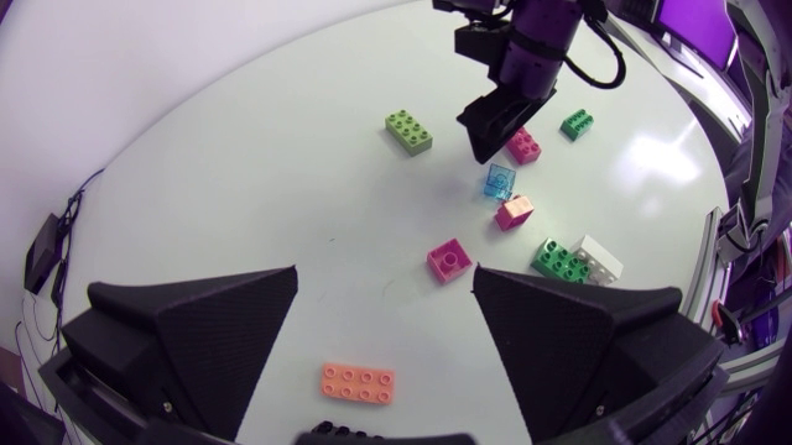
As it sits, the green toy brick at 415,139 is 2.3 cm tall.
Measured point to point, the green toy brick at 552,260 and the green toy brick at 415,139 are 20.9 cm apart.
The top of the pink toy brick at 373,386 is 2.3 cm above the table.
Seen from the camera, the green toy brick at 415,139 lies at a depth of 33.2 cm.
